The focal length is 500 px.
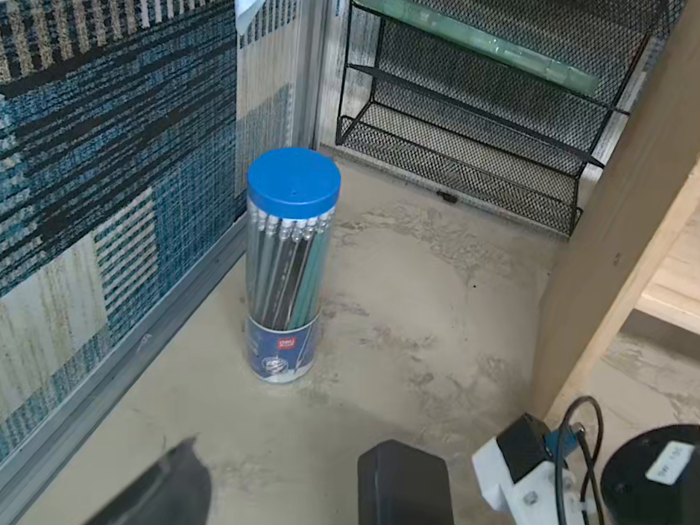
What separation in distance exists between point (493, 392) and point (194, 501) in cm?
45.3

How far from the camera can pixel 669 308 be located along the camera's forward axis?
317mm

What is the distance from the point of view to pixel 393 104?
2.326 feet

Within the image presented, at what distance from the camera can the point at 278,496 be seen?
439 millimetres

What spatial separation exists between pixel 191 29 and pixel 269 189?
20.1 centimetres

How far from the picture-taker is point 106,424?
18.58 inches

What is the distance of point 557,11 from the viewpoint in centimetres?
53.5

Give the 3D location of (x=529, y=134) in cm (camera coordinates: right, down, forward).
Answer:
(24.6, -16.4, 64.1)

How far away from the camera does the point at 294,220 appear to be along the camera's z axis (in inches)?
14.70

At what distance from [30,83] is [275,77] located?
319 millimetres

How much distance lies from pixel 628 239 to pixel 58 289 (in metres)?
0.448

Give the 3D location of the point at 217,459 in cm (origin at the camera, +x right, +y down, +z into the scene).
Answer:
(-9.9, 14.3, 45.6)

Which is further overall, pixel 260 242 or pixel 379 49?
pixel 379 49

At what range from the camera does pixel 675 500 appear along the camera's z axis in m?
0.182

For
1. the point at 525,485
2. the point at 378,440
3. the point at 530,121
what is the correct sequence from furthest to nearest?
the point at 530,121 → the point at 378,440 → the point at 525,485

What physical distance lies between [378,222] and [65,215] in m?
0.350

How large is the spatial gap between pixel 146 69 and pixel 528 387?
17.97 inches

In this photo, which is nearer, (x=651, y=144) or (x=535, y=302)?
(x=651, y=144)

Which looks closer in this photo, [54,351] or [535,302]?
[54,351]

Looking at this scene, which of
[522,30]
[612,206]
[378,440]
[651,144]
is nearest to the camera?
[651,144]

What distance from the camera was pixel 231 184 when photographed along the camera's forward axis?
0.646 metres

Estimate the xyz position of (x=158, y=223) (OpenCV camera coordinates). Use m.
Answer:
(-0.181, -0.041, 0.542)

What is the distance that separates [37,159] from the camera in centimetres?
39.4
